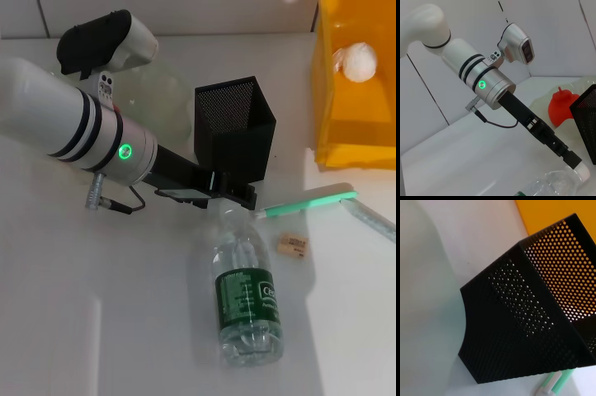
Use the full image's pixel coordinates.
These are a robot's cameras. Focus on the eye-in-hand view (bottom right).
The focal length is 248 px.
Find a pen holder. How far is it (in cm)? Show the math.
Pixel: (539, 319)
Opposite edges: (499, 257), (571, 368)
Span in the image = √((571 − 499)² + (368 − 257)²) = 132 px
Actual span ≈ 7.0 cm
Distance from the camera = focal length × actual span ÷ span in the image = 248 × 7.0 ÷ 132 = 13.2 cm
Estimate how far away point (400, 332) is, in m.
0.182
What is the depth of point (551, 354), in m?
0.137
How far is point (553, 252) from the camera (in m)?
0.187
